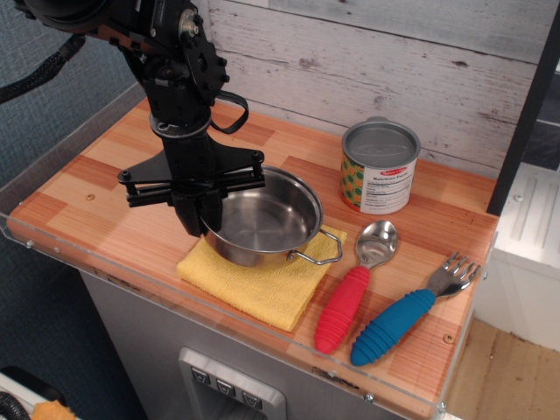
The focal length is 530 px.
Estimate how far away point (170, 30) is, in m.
0.275
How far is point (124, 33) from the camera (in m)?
0.250
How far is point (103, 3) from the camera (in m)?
0.216
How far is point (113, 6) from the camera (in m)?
0.219
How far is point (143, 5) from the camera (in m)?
0.259
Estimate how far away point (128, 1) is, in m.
0.246
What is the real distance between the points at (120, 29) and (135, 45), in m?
0.030
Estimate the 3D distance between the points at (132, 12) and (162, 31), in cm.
2.0
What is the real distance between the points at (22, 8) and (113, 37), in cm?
4.2
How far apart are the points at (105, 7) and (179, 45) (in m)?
0.074
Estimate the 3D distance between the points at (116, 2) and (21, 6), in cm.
5.2
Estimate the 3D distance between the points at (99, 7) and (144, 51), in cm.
7.3
